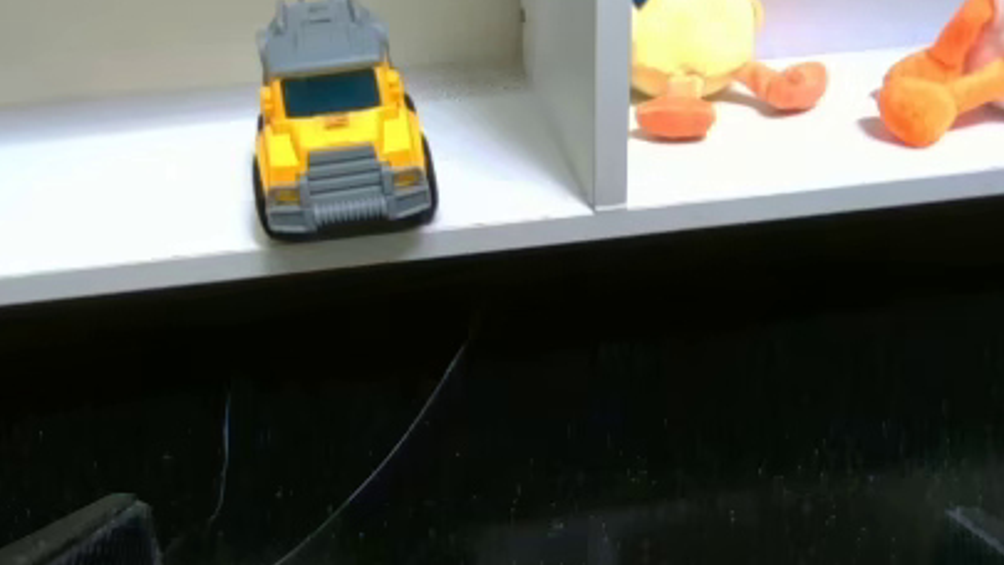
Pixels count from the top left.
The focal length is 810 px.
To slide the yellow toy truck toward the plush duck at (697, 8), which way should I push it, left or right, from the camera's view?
right
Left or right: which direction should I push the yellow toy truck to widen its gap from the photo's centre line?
left
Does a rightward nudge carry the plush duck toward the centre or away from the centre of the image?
away from the centre
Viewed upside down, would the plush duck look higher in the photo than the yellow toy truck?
no
